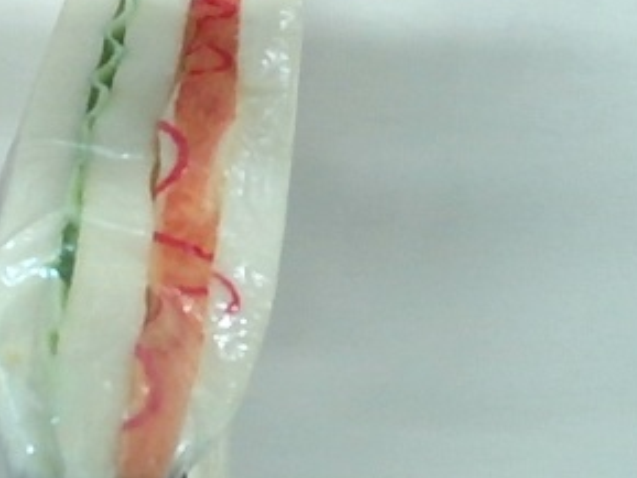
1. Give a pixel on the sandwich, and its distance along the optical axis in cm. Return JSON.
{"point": [139, 245], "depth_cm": 12.1}
